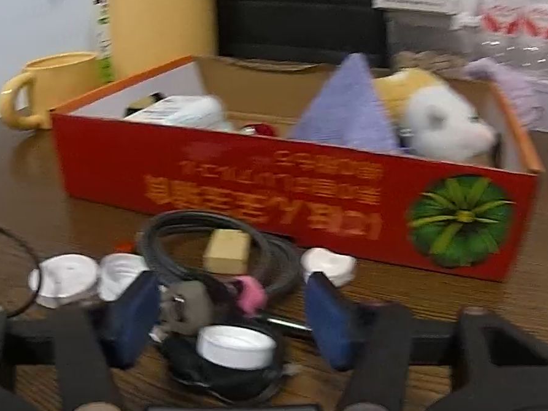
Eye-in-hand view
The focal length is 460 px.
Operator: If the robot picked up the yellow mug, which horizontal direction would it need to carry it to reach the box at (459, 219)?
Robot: right
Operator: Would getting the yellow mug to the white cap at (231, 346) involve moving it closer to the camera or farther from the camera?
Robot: closer
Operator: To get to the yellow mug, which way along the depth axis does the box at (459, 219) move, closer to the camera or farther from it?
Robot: farther
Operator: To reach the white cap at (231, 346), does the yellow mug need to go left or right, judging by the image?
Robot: right
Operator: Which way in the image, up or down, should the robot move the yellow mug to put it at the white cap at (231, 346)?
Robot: down
